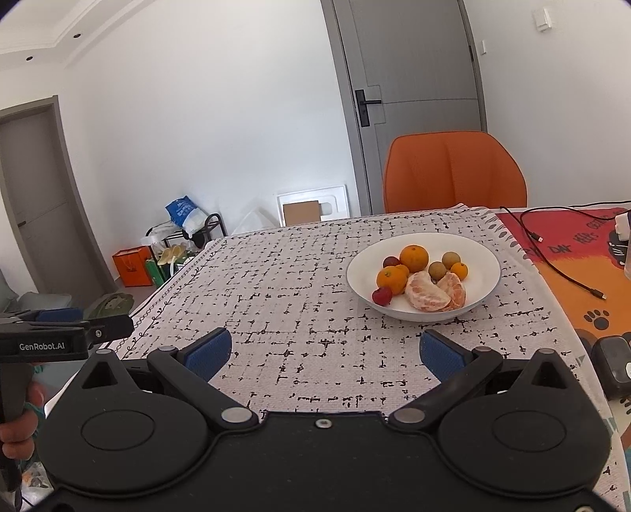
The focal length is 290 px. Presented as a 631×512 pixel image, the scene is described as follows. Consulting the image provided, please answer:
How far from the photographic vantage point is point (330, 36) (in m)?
1.387

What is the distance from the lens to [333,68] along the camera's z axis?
4.916 feet

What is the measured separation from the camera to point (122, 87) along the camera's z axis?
164.0 centimetres

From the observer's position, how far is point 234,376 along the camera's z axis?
30.1cm

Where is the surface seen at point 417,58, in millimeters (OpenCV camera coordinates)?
(553, -1197, 1385)

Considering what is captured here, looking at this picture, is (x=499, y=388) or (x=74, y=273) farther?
(x=74, y=273)

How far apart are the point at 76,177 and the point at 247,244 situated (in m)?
2.526

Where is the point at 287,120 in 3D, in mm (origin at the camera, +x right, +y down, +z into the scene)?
(-227, -876, 1694)

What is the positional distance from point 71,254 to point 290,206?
2.057 metres

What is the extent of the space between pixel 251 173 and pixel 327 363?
1804 millimetres

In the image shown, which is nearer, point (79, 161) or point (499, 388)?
point (499, 388)

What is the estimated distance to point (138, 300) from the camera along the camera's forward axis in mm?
2087

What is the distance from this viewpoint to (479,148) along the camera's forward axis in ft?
2.628

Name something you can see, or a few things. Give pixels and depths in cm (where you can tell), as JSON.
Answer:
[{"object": "grey door", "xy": [414, 59], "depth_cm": 138.9}, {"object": "patterned tablecloth", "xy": [300, 315], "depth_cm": 38.5}, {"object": "white bowl", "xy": [485, 252], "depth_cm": 36.3}, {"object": "orange chair", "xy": [456, 173], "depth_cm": 84.4}, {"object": "large orange", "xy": [414, 258], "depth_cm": 39.9}, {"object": "black cable", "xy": [557, 268]}]

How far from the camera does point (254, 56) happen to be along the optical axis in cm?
150.9

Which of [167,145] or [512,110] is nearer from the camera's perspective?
[512,110]

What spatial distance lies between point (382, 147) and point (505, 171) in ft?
3.381

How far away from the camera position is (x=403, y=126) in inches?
62.87
